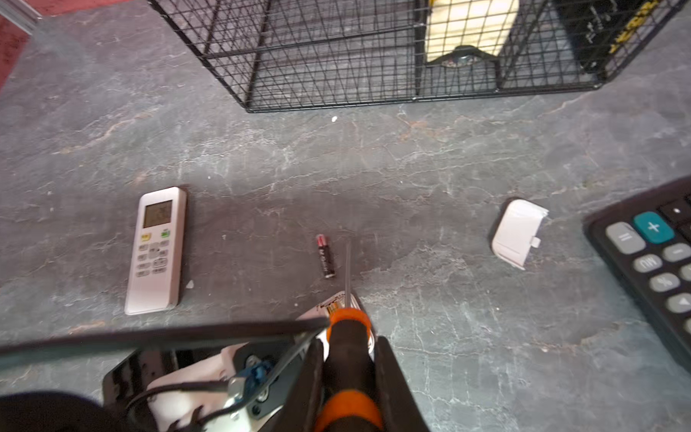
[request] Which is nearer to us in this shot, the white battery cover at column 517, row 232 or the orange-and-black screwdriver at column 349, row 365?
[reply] That's the orange-and-black screwdriver.
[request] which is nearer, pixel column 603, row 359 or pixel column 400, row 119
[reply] That would be pixel column 603, row 359.
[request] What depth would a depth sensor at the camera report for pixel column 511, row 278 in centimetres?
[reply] Roughly 22.7 centimetres.
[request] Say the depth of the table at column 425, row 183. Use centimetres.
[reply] The camera is 26.5 centimetres from the table at column 425, row 183.
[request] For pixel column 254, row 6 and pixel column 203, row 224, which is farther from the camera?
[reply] Pixel column 254, row 6 is further.
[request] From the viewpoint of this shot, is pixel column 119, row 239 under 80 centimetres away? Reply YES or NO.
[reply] YES
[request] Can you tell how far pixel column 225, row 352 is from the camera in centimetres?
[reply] 13.2 centimetres.
